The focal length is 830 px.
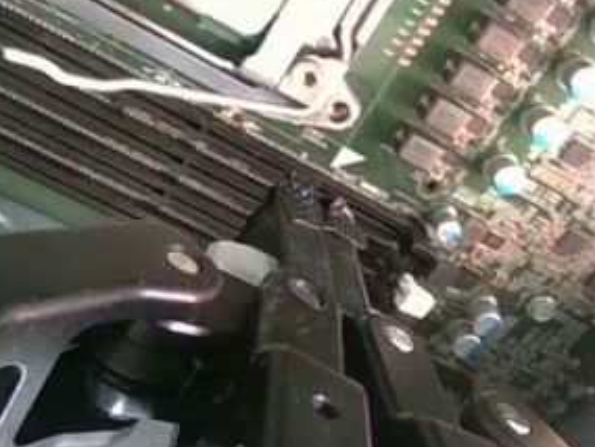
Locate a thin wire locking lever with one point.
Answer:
(126, 86)

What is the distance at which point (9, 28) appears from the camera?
19.1 centimetres

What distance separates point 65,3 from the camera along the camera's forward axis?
0.19 meters

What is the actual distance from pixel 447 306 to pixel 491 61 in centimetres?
7.1

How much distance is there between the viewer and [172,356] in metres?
0.11

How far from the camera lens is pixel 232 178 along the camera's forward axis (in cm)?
21.2

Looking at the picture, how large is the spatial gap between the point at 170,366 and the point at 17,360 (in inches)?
0.98

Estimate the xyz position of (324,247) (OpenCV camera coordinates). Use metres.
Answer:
(0.004, 0.004, 0.140)

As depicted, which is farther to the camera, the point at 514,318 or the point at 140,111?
the point at 514,318

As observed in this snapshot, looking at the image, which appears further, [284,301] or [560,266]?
[560,266]

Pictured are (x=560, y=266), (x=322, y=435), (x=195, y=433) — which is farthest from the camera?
(x=560, y=266)

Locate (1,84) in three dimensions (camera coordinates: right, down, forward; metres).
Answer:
(-0.072, -0.034, 0.200)

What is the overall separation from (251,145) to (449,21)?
0.06 m

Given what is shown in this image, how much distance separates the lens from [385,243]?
22.3cm

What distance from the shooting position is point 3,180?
0.21 metres

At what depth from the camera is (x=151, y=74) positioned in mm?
201

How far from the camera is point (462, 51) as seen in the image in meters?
0.20

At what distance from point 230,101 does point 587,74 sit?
0.08 metres
